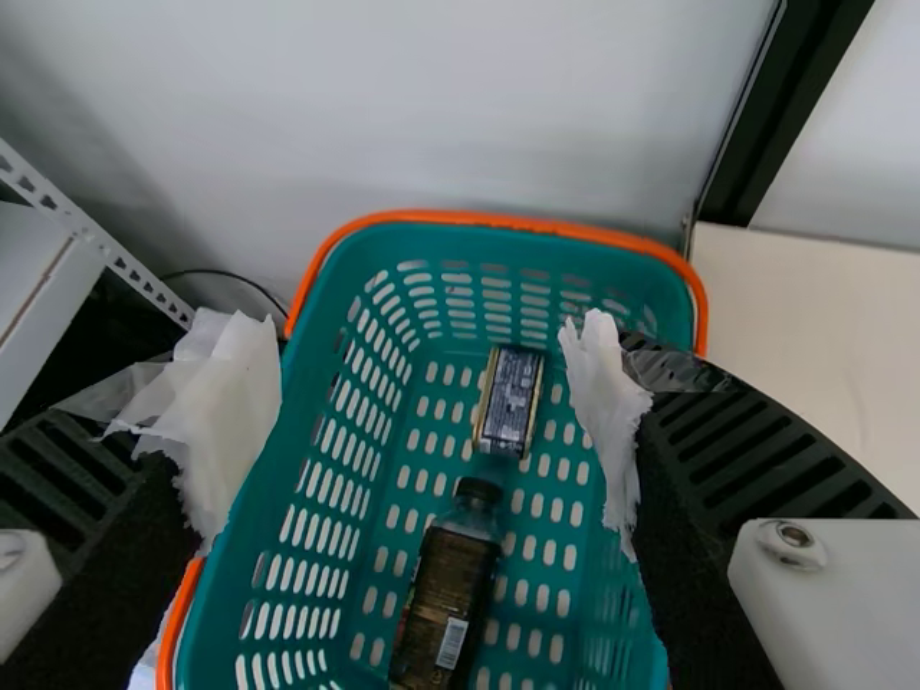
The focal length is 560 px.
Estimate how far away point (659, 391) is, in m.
0.10
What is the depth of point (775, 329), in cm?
41.2
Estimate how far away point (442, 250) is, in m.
0.46
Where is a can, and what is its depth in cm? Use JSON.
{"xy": [511, 401], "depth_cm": 49.9}
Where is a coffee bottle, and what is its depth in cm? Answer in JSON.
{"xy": [446, 604], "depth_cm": 41.9}
